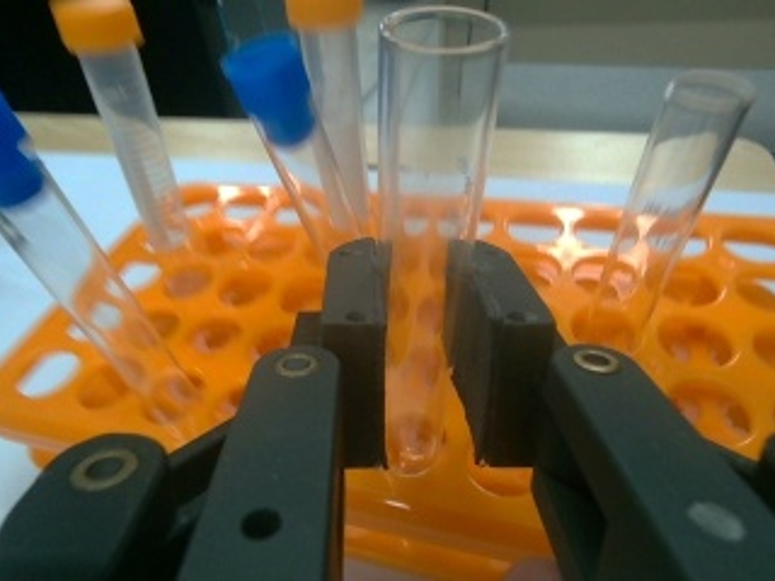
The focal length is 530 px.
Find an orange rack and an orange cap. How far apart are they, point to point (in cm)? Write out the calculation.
Orange rack: pixel (761, 354), depth ≈ 13.6 cm
Orange cap: pixel (115, 30), depth ≈ 14.8 cm
Gap across the image ≈ 19.6 cm
Depth gap = 14.8 - 13.6 = 1.2 cm
Total distance = √(gap across the image² + depth gap²) = √(19.6² + 1.2²) = 19.6 cm
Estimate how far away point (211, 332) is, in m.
0.164
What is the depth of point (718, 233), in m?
0.169
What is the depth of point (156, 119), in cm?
17.3
